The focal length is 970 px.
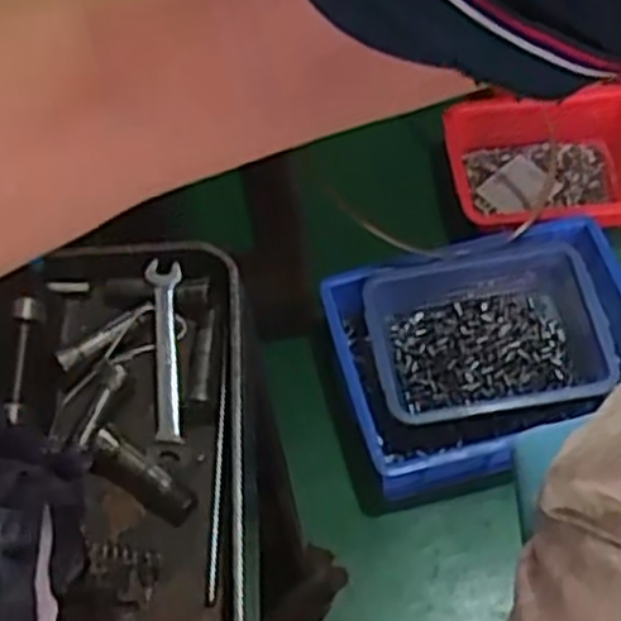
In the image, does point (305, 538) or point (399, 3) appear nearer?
point (399, 3)

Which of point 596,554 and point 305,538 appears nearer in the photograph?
point 596,554

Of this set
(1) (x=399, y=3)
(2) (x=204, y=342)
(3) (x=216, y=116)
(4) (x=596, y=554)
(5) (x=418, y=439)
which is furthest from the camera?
(5) (x=418, y=439)

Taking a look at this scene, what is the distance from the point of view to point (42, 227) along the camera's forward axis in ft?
0.920

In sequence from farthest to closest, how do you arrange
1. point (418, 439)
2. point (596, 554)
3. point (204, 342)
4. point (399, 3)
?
point (418, 439)
point (204, 342)
point (596, 554)
point (399, 3)

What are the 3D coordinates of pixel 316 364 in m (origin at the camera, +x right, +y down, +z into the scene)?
(0.010, 0.081, 1.427)

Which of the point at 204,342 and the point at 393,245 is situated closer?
the point at 204,342

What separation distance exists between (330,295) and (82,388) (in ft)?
2.435

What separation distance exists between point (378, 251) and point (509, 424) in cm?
29.9

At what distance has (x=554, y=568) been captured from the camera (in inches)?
15.33

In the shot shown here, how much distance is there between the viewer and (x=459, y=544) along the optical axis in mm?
1260

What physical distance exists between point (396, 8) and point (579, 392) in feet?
3.495

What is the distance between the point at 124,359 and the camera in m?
0.666

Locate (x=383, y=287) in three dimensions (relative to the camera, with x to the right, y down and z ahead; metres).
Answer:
(0.103, -0.032, 1.359)

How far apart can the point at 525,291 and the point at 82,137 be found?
1.166 m

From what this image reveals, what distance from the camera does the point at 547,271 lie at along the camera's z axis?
4.365 feet

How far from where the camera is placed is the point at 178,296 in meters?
0.668

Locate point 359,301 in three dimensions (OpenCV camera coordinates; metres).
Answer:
(0.070, -0.012, 1.365)

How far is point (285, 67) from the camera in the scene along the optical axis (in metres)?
0.249

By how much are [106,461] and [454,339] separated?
0.803 meters

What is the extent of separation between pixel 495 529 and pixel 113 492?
30.39 inches

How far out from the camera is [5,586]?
0.336 metres

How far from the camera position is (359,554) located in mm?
1249
